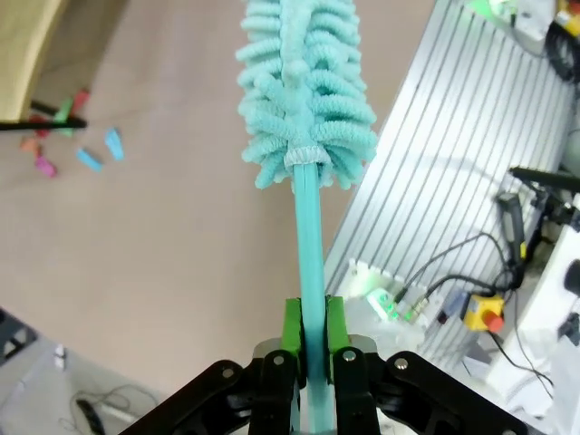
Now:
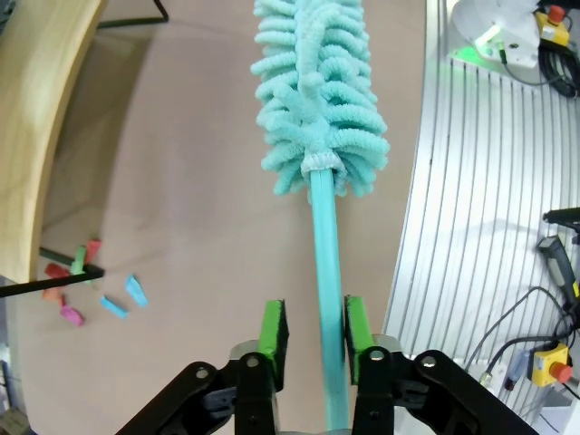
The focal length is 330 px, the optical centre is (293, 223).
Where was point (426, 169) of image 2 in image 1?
[411, 92]
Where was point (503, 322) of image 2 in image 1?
[449, 254]
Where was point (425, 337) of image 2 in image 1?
[372, 249]
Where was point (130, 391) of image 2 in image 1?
[89, 246]
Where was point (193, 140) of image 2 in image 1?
[200, 11]
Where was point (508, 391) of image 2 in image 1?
[440, 323]
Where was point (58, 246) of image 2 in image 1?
[45, 96]
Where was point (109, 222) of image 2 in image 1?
[101, 76]
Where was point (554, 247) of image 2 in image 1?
[512, 203]
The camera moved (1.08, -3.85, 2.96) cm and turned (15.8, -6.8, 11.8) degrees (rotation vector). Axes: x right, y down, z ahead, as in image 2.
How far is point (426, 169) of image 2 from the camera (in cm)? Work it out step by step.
In image 1: (411, 92)
Lens distortion: too large to triangulate
Depth ≈ 56.0 cm
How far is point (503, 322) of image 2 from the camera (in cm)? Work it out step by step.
In image 1: (449, 254)
Lens distortion: too large to triangulate
Depth ≈ 53.7 cm
